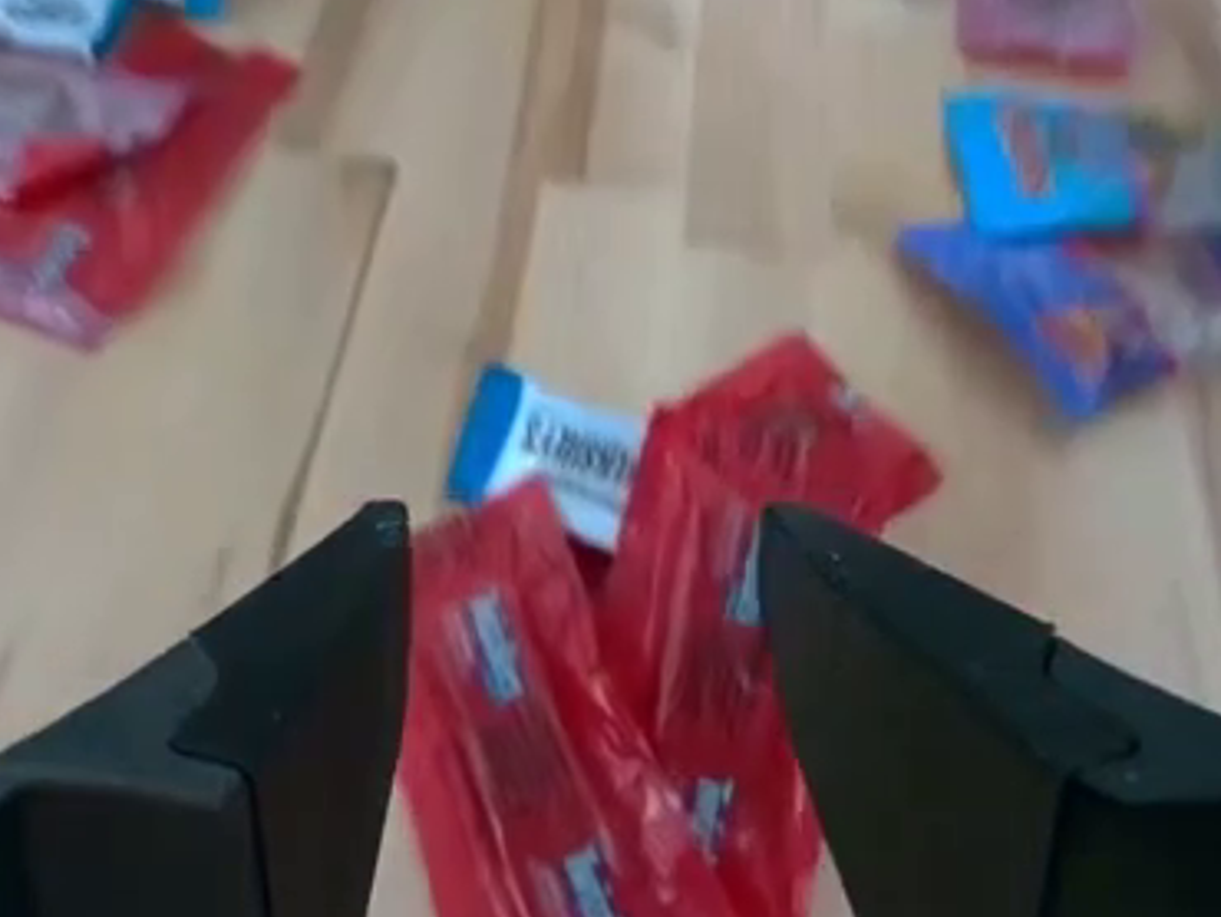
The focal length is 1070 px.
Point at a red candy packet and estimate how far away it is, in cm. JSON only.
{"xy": [552, 822], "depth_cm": 21.3}
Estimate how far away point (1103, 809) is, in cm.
5.5
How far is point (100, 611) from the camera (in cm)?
24.8
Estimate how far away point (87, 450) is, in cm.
27.2
